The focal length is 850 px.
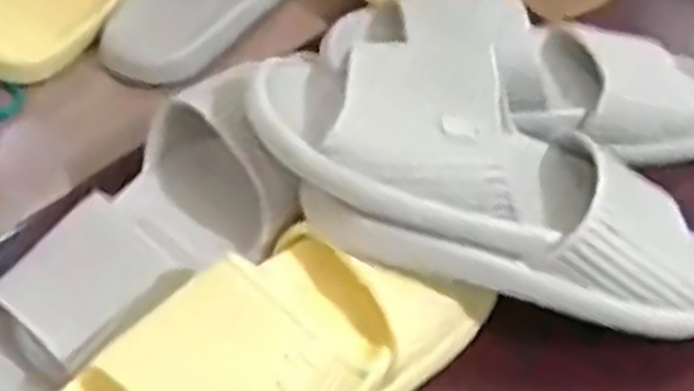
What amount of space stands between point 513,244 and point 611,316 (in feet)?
0.244

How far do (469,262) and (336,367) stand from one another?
96 mm

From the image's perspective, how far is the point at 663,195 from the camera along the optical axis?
0.519 metres

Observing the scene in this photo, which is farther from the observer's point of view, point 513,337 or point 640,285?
point 513,337

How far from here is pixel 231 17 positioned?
0.679 metres

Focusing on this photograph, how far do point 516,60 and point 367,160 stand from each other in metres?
0.133

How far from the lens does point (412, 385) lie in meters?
0.486

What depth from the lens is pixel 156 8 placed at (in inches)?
26.78

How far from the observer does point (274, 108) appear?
47.6cm

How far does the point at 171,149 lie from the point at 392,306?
17.1 centimetres

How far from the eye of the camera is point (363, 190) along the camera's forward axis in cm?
45.5

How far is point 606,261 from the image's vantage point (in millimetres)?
471

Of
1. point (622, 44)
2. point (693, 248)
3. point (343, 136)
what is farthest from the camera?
point (622, 44)

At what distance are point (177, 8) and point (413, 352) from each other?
14.06 inches

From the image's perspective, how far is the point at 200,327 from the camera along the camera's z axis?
1.404 feet

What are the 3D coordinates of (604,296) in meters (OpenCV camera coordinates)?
(0.145, 0.057, 0.475)

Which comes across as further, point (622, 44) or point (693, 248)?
point (622, 44)

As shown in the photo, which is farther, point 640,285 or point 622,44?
point 622,44

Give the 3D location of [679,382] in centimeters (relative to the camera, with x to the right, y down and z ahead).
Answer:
(21.5, 12.1, 54.5)

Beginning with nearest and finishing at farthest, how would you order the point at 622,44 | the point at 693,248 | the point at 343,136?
the point at 343,136
the point at 693,248
the point at 622,44

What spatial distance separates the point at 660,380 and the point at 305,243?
0.813 feet

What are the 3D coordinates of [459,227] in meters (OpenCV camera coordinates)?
(0.061, 0.017, 0.462)

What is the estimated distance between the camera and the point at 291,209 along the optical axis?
502 millimetres
